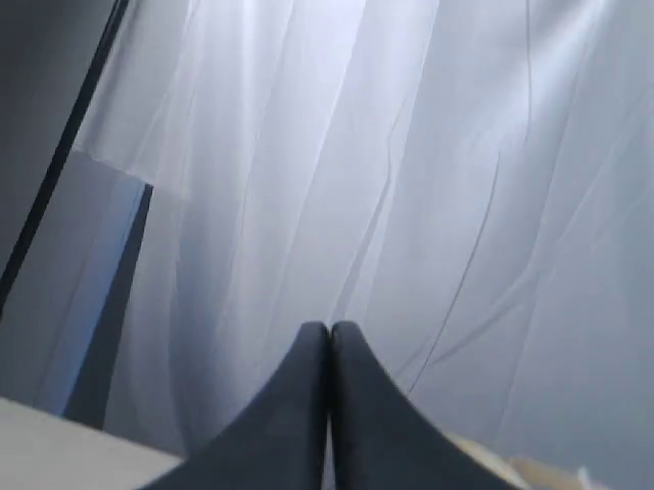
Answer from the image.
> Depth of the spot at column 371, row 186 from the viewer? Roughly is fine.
33 in
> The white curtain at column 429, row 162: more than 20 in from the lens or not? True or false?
True
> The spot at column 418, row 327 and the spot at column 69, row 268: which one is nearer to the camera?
The spot at column 418, row 327
